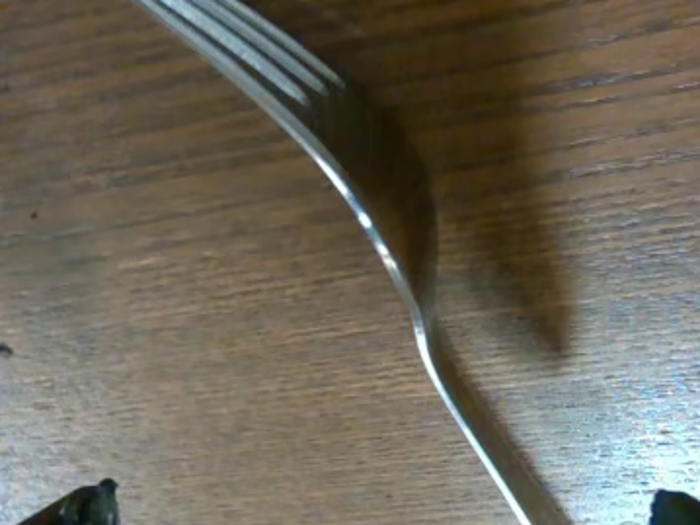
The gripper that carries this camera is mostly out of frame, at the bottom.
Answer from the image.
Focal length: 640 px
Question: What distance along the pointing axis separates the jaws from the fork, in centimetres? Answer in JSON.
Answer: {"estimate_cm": 2.9}

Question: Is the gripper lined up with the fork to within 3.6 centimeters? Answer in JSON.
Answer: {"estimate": false}

